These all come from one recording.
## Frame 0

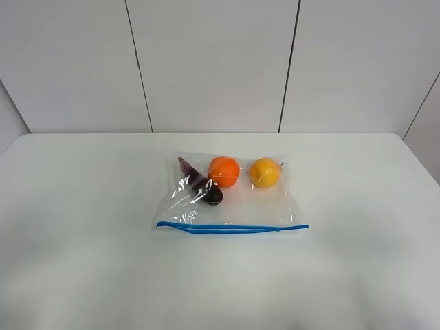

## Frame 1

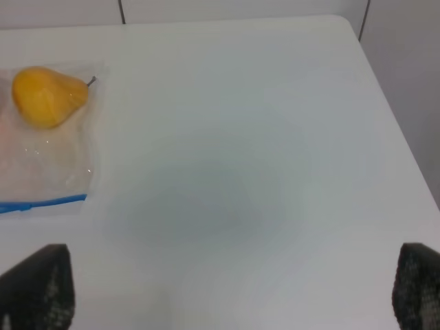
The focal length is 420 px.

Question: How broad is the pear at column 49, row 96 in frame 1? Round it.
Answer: It measures about 8 cm.

